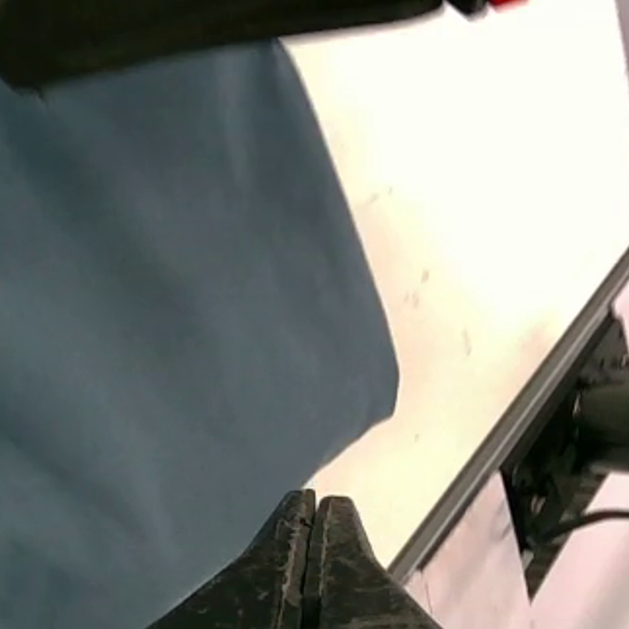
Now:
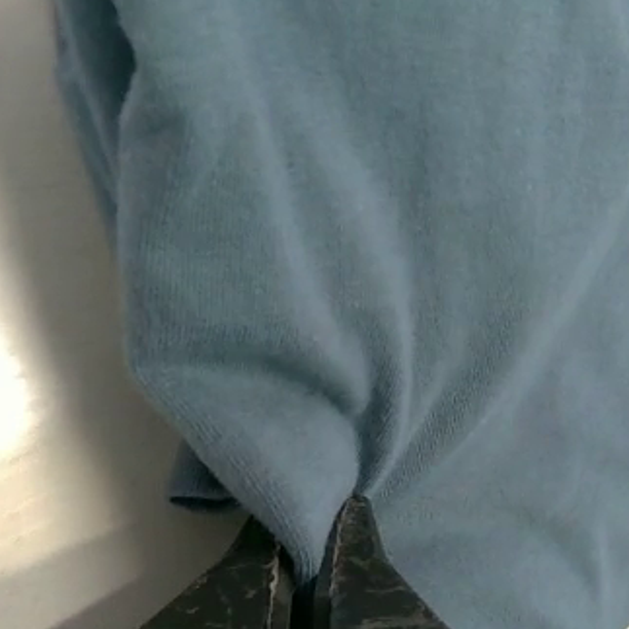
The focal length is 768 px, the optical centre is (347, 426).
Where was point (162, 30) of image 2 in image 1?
out of view
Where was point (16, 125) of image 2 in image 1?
out of view
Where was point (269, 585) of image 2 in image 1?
on the gripper
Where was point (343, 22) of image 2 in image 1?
out of view
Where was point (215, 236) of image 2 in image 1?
out of view
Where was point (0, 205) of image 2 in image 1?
out of view
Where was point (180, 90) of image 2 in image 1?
out of view
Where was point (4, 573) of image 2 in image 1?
out of view
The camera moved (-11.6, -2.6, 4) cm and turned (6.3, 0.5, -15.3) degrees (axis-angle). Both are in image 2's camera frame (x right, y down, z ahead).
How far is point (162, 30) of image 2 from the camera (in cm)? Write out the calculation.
In image 1: out of view, so can't triangulate
Estimated depth ≈ 9.4 cm
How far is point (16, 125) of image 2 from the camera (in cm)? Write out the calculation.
In image 1: out of view, so can't triangulate
Estimated depth ≈ 10.2 cm
